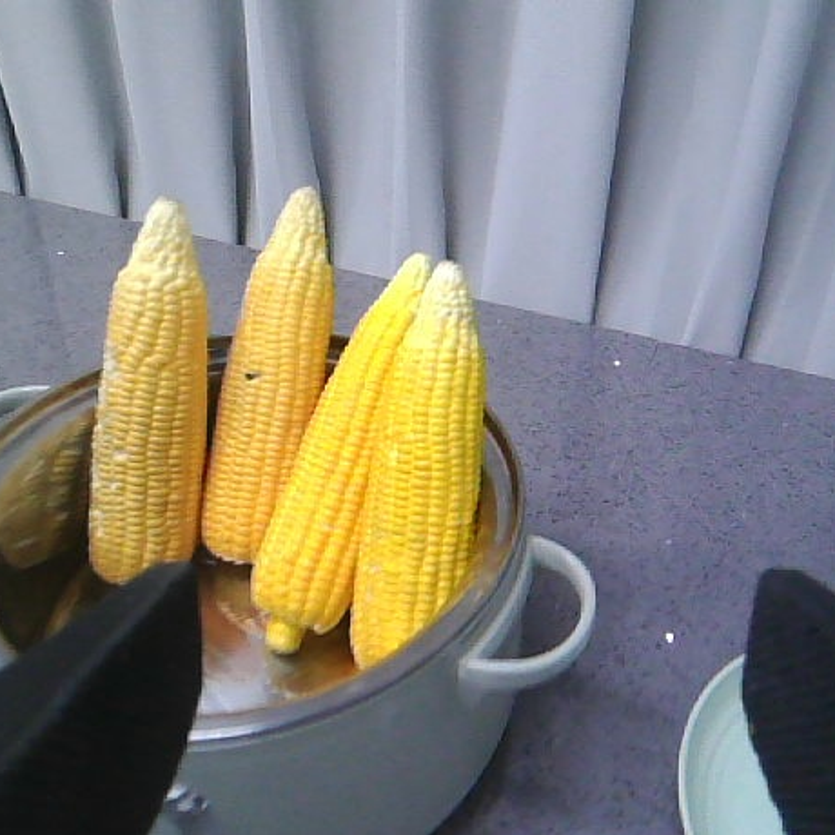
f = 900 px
1. How much more must the gripper move forward for its fingers to be level with the corn @ (153, 380)?
272 mm
2. Give the distance from the end effector fingertips to the cream plate @ (730, 821).
336 mm
3. Lateral offset direction of the pot relative to the TCP: left or right?
left
4. If the hand keeps moving straight where it points, how far until the fingertips are level with the pot?
138 mm
5. Where does the corn @ (153, 380) sit laterally compared with the fingertips?
140 mm left
